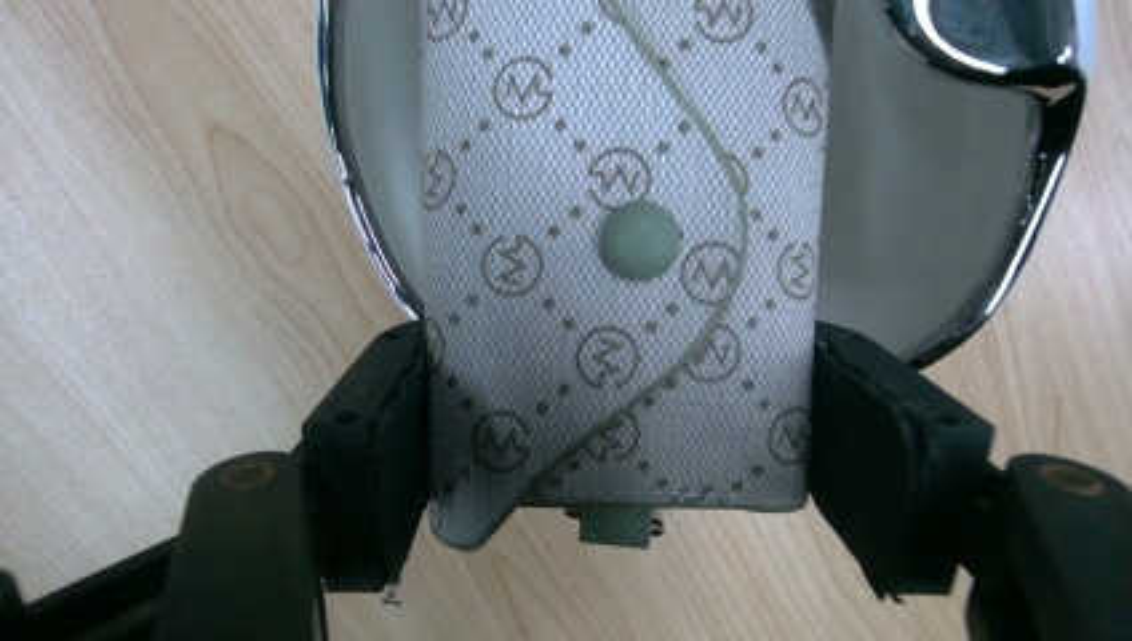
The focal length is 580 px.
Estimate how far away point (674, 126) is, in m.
0.077
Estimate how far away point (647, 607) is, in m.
0.222
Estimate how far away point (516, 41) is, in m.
0.076
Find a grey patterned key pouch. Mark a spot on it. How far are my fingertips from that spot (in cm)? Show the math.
Where the fingertips would meet: at (610, 353), depth ≈ 11.2 cm
Grey patterned key pouch: at (623, 121), depth ≈ 7.7 cm
Forward = object depth − fingertip depth = 7.7 − 11.2 = -3.5 cm
Right of the fingertips ≈ -0.1 cm
Down from the fingertips ≈ -3.3 cm
Total distance = √(forward² + right² + down²) = √((-3.5)² + (-0.1)² + (-3.3)²) = 4.8 cm
